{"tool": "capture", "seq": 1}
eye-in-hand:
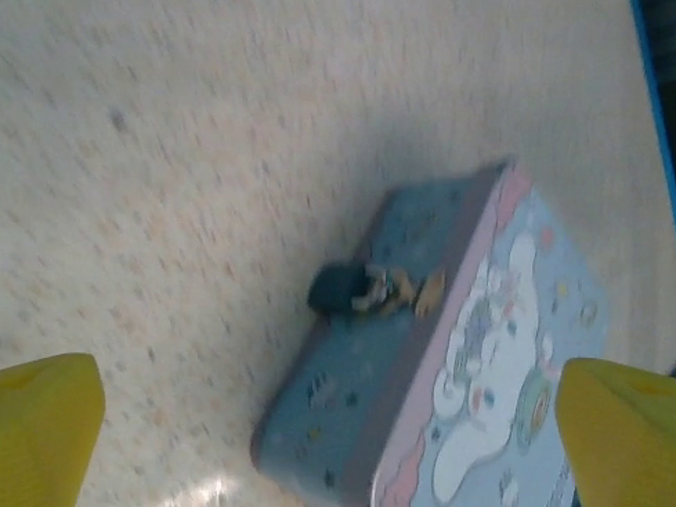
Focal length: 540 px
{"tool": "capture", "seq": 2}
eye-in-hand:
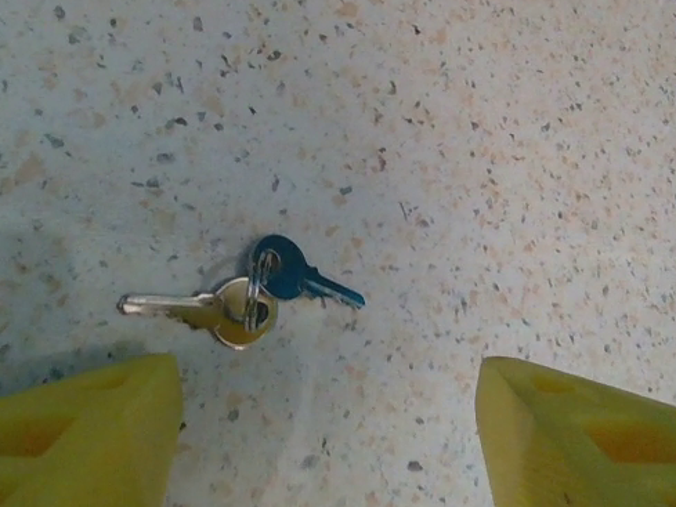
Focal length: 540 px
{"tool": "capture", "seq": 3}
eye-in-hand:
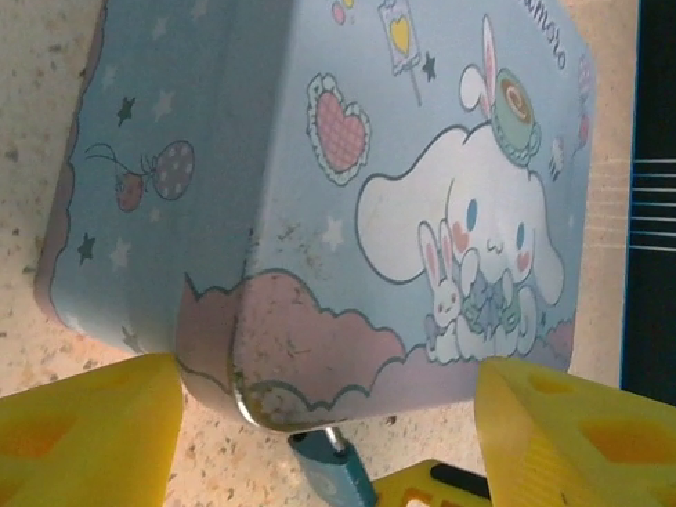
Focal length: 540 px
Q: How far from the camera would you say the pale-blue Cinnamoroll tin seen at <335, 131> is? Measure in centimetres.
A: 9.4 cm
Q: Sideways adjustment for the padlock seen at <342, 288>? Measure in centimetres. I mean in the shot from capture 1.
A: Right by 0.6 cm
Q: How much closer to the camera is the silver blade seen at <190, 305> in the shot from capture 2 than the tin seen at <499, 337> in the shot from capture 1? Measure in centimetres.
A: 13.0 cm
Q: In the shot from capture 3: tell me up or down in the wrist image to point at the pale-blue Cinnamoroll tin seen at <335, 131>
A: Up
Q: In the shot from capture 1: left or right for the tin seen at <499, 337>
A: Right
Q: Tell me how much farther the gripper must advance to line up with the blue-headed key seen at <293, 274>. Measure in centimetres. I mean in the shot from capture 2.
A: 2.5 cm
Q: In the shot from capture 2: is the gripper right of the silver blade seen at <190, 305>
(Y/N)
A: Y
